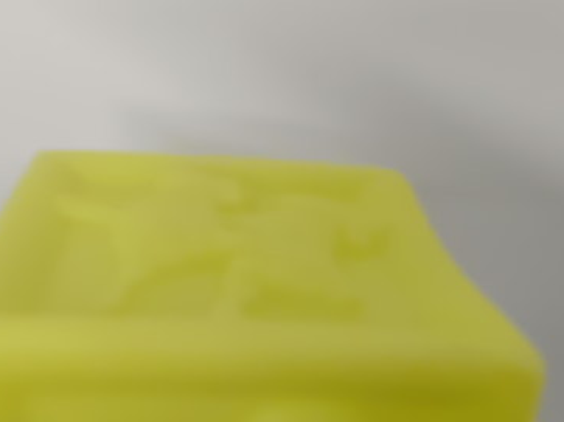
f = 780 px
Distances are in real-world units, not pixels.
Measured point to point, the point at column 334, row 154 and the point at column 162, row 20 are 1.8 in apart.
Going straight from the point at column 527, row 13 to the point at column 539, row 239 covers 1.9 in.
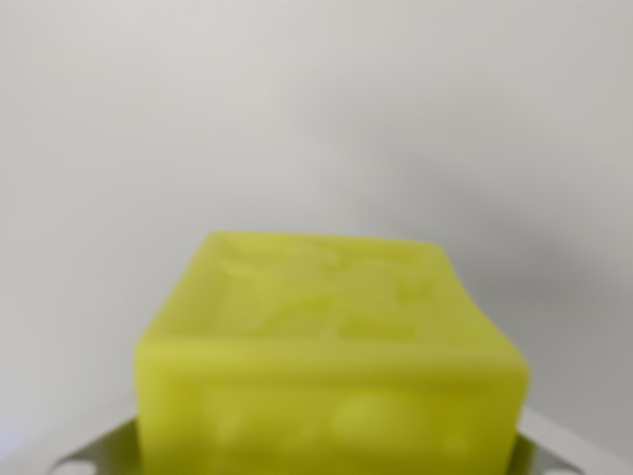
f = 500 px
Measured point to point, the point at column 102, row 264 and the point at column 606, row 172 are 12.3 in apart.
Going straight from the point at column 84, row 34 to the point at column 152, row 128 covers 2.3 in.
